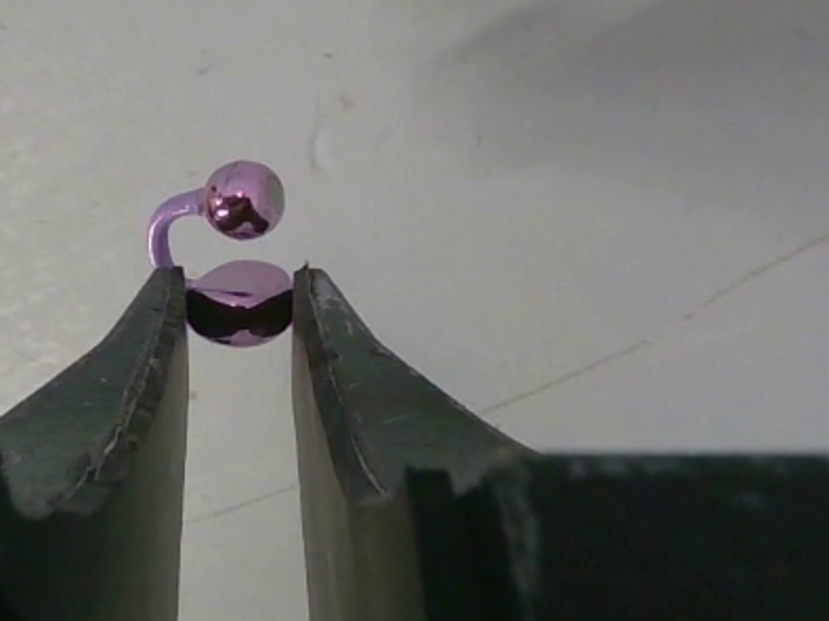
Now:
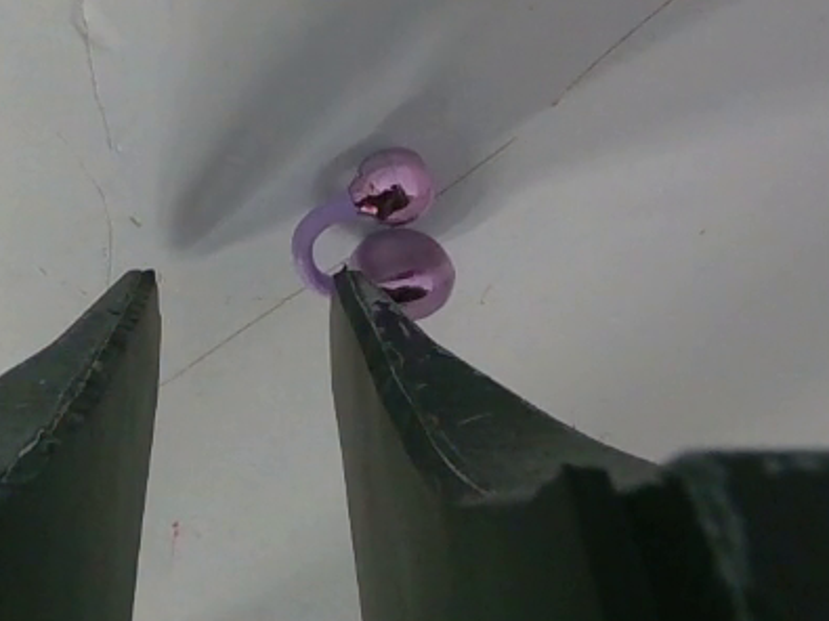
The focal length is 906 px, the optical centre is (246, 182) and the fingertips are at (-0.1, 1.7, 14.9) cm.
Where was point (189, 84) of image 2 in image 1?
[381, 218]
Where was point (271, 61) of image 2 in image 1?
[444, 215]
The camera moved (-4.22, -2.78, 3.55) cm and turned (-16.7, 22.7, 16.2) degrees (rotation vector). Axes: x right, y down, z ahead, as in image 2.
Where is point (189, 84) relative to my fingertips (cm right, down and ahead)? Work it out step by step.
In image 1: (381, 218)
Lens distortion: small
Corrected for the turn = (381, 218) rotated by (16.7, -22.7, -16.2) degrees = (-18, -42)
Parallax in x = -18 - 189 = -207 px
Pixels from centre = -18 - 246 = -264 px
Depth = (focal length × move right - pixels from centre × move ahead) / parallax = (906 × (-4.22) - (-264) × 3.55) / (-207) = (-3823.32 - (-937.2)) / (-207) = -2886.12 / (-207) = 13.9 cm
Right of the camera = (x - centre x) × depth / focal length = (189 - 246) × 13.9 / 906 = -0.9 cm
Down from the camera = (y - centre y) × depth / focal length = (84 - 182) × 13.9 / 906 = -1.5 cm
From the fingertips = (right, down, depth) - fingertips = (-0.9, -1.5, 13.9) - (-0.1, 1.7, 14.9) = (-0.8, -3.2, -1.0) cm
Is that point where the fingertips would close? no
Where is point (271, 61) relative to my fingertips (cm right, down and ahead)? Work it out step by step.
In image 1: (444, 215)
Lens distortion: small
Corrected for the turn = (444, 215) rotated by (16.7, -22.7, -16.2) degrees = (45, -60)
Parallax in x = 45 - 271 = -226 px
Pixels from centre = 45 - 246 = -201 px
Depth = (focal length × move right - pixels from centre × move ahead) / parallax = (906 × (-4.22) - (-201) × 3.55) / (-226) = (-3823.32 - (-713.55)) / (-226) = -3109.77 / (-226) = 13.8 cm
Right of the camera = (x - centre x) × depth / focal length = (271 - 246) × 13.8 / 906 = 0.4 cm
Down from the camera = (y - centre y) × depth / focal length = (61 - 182) × 13.8 / 906 = -1.8 cm
From the fingertips = (right, down, depth) - fingertips = (0.4, -1.8, 13.8) - (-0.1, 1.7, 14.9) = (0.5, -3.5, -1.1) cm
Is that point where the fingertips would close? no
